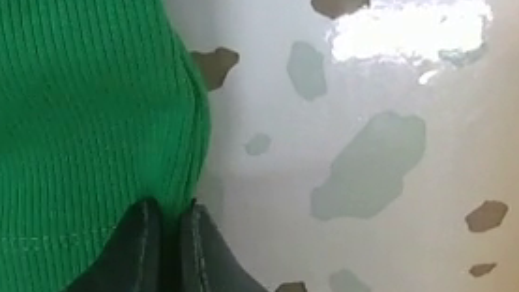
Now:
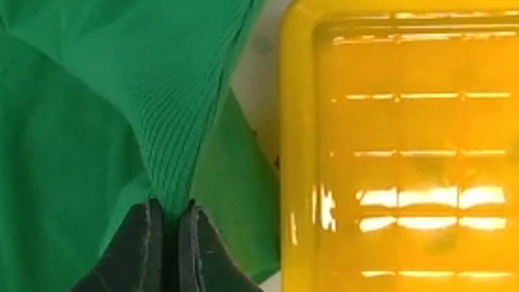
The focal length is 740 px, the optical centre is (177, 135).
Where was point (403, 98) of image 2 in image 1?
out of view
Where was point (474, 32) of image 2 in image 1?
out of view
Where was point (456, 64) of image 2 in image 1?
out of view
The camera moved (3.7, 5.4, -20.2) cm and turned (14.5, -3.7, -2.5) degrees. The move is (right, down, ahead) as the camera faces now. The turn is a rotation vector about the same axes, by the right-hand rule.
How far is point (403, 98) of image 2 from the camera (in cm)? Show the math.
Match in image 1: out of view, so can't triangulate
Depth by eye ≈ 32.1 cm
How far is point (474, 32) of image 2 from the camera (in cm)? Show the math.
Match in image 1: out of view, so can't triangulate
Depth by eye ≈ 31.3 cm
